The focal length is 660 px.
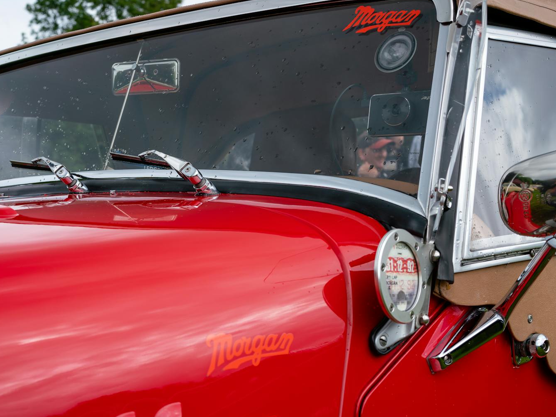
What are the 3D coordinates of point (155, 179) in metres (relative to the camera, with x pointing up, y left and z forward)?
(0.09, 0.38, 2.05)

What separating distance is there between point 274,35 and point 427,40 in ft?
1.66

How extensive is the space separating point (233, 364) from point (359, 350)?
12.0 inches

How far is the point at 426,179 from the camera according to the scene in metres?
1.60

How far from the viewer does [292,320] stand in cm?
126

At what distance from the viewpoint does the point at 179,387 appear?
110 centimetres

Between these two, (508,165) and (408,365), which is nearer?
(408,365)

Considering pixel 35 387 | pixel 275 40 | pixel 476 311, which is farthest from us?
pixel 275 40

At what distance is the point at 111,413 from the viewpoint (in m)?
1.02

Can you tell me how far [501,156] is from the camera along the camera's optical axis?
1784 millimetres

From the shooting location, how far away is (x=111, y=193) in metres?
1.98

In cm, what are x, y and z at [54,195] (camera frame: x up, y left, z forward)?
(4, 68, 201)

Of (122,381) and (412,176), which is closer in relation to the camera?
(122,381)

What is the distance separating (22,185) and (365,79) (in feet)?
4.06

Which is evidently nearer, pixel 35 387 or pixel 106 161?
pixel 35 387

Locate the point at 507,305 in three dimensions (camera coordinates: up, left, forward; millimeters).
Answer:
(-212, -499, 1458)

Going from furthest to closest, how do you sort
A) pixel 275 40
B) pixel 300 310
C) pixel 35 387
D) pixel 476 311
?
pixel 275 40 → pixel 476 311 → pixel 300 310 → pixel 35 387

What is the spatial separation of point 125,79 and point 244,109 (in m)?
0.53

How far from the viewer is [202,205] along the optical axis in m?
1.66

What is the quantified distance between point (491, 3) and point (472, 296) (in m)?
0.74

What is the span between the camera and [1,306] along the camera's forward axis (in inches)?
40.2

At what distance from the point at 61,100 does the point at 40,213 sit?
1.04m

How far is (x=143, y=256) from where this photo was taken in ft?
4.02
